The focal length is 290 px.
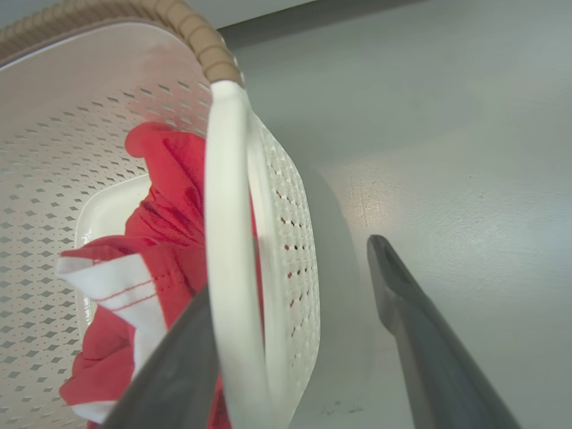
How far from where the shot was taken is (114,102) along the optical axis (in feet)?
0.663

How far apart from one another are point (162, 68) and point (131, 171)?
0.366 feet

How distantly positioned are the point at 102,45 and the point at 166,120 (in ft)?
0.188

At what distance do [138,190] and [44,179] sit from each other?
0.203ft

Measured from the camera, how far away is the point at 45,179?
238 millimetres

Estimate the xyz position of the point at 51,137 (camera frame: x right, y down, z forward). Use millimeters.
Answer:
(-159, -52, 220)

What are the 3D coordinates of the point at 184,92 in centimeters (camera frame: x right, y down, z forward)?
(-6.0, -7.2, 18.9)

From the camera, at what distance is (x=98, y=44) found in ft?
0.525

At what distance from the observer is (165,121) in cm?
21.5

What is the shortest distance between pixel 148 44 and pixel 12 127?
11.7 centimetres

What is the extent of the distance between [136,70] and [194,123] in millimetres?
43

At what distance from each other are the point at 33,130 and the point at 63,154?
0.083 ft

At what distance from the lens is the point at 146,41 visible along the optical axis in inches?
6.19

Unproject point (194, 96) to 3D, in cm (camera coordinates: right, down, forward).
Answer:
(-5.4, -7.0, 18.8)

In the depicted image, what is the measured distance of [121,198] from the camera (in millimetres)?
259

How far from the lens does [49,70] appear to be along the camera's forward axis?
6.88 inches

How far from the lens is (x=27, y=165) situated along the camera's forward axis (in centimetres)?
22.5

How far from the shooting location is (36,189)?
236 millimetres
